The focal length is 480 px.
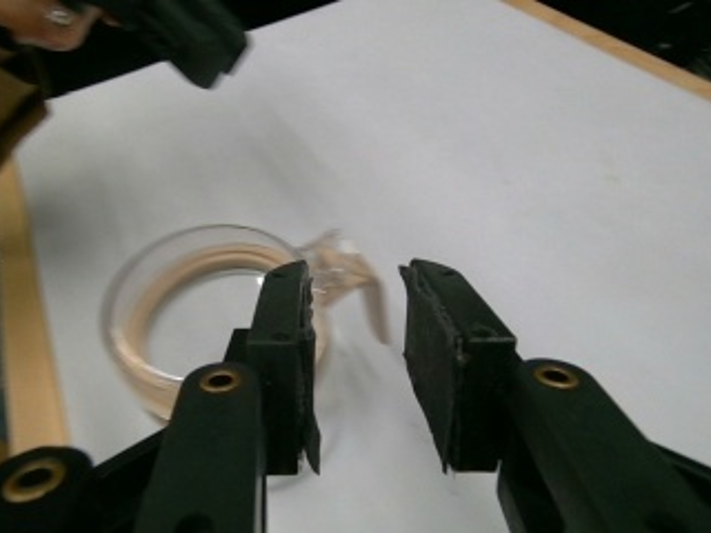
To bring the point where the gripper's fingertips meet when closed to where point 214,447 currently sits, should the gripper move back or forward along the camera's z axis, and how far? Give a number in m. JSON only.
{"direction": "back", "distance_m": 0.057}

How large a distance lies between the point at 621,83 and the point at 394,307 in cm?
29.5

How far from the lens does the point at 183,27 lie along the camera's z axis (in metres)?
0.206

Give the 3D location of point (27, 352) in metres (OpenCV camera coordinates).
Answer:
(-0.198, 0.052, 0.276)

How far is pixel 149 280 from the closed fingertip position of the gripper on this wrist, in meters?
0.114

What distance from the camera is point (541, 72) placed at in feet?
1.422

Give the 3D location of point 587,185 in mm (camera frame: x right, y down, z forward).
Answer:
(158, -56, 344)

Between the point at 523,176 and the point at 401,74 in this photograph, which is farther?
the point at 401,74

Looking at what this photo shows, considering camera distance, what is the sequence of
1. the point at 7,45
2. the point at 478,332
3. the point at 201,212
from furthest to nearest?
the point at 201,212 > the point at 7,45 > the point at 478,332

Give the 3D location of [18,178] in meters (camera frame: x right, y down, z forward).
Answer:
(-0.275, -0.072, 0.371)

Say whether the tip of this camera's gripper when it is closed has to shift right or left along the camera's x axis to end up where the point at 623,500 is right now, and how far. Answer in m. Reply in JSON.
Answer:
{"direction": "right", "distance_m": 0.026}

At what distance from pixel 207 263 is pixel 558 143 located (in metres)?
0.292

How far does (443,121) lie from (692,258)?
0.196m

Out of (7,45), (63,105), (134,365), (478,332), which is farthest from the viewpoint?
(63,105)

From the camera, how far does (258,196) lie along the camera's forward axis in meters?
0.352

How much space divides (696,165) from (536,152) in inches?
4.12

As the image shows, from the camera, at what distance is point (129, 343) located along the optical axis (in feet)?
0.566

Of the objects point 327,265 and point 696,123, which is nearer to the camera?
point 327,265

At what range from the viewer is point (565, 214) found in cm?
32.8

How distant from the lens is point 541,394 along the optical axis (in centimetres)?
6.4

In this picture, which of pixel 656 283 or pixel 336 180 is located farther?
pixel 336 180

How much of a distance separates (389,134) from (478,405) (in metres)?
0.340

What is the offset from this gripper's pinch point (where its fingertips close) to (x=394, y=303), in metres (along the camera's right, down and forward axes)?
(0.023, 0.015, 0.177)

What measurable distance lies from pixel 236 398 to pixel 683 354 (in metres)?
0.275

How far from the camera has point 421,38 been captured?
1.576 feet

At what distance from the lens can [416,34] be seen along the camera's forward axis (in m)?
0.484

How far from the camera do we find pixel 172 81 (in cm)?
45.2
